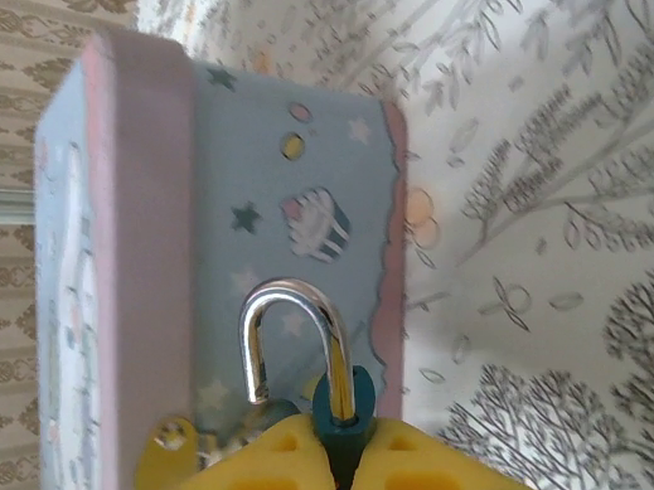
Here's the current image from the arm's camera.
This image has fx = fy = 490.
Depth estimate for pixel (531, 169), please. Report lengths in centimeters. 10 centimeters.
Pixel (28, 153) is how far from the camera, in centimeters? 65 centimeters.
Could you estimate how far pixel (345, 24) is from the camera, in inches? 6 inches.
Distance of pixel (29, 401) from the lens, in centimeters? 73 centimeters.
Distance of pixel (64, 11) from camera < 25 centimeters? No.
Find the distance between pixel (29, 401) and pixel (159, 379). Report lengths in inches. 31 inches.
